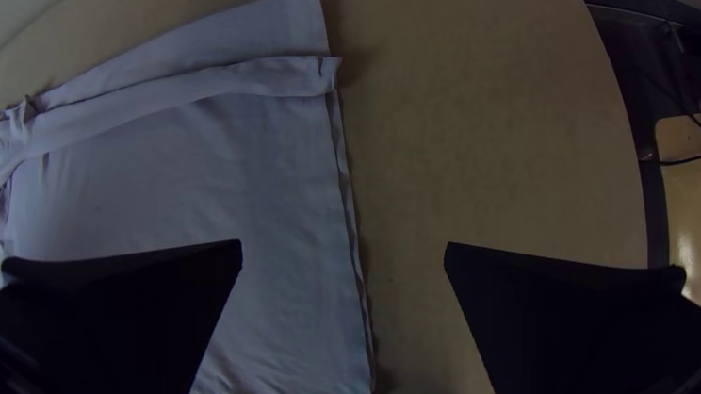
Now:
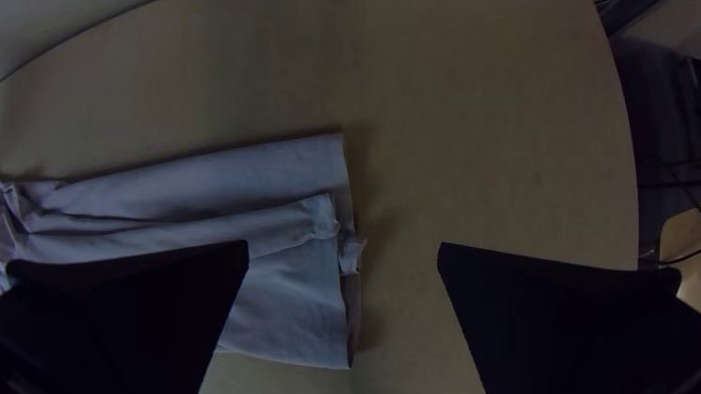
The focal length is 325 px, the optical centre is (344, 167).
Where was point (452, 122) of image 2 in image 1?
out of view
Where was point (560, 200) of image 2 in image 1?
[522, 37]
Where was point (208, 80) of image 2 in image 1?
out of view
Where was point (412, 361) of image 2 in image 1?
[402, 189]
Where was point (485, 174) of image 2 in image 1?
[445, 13]
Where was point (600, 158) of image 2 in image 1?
[555, 12]
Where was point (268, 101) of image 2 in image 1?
out of view
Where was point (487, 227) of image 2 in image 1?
[455, 52]
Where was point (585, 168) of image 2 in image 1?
[542, 16]
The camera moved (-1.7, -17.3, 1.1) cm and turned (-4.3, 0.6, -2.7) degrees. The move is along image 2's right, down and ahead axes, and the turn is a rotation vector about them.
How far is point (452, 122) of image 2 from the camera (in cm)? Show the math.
Match in image 1: out of view, so can't triangulate
Estimated depth ≈ 26.4 cm
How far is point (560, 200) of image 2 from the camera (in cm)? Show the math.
Match in image 1: (522, 37)
Lens distortion: too large to triangulate
Estimated depth ≈ 25.1 cm
